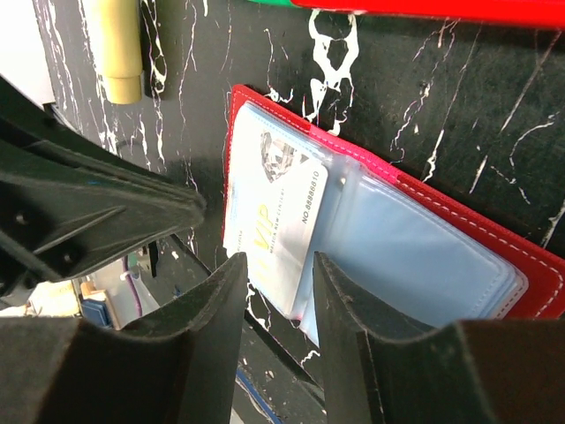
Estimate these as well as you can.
Would you say the pale credit card at (278, 208) lies more than 40 cm from where the camera is? True or false?

False.

Determine whether point (316, 200) or point (163, 279) is closer to the camera.

Point (316, 200).

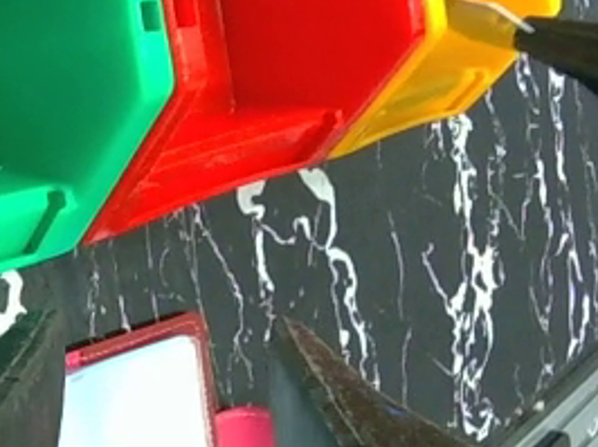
Would you say point (522, 286) lies more than 140 cm from where the camera is? True or false?

False.

Determine whether point (55, 14) or point (554, 295) is closer to the camera.

Point (55, 14).

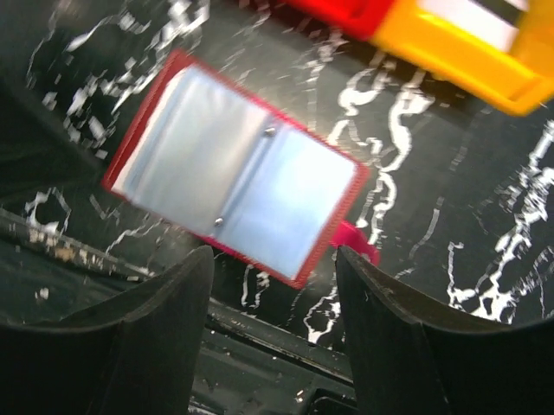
Would you say the holder at (234, 177) lies more than 10 cm from where the camera is? True or false?

True.

Determine whether point (463, 228) or point (67, 124) is closer to the camera.

Point (67, 124).

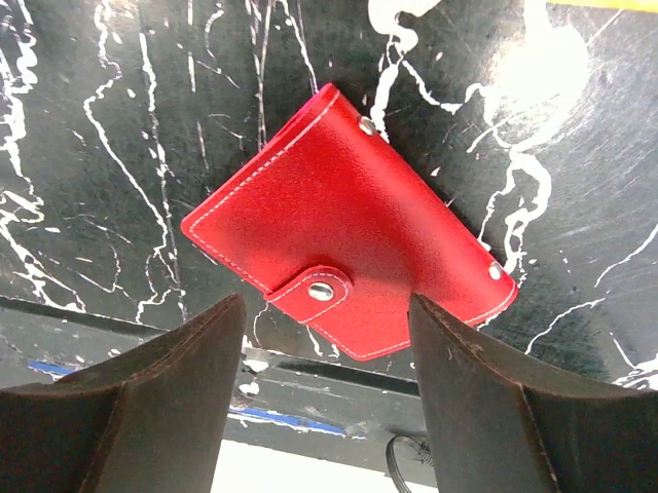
Would you say the card holder at (350, 221) lies more than 30 cm from where the camera is? True or false?

False.

Determine whether point (181, 304) or point (432, 100) is closer to the camera.

Point (432, 100).

